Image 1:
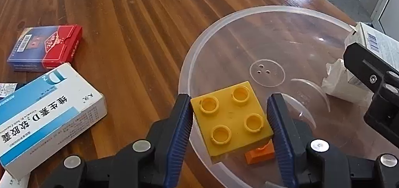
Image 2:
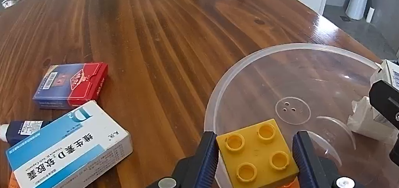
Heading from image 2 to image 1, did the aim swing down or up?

Down

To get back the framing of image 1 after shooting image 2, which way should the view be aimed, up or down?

Down

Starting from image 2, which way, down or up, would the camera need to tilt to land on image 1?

Down

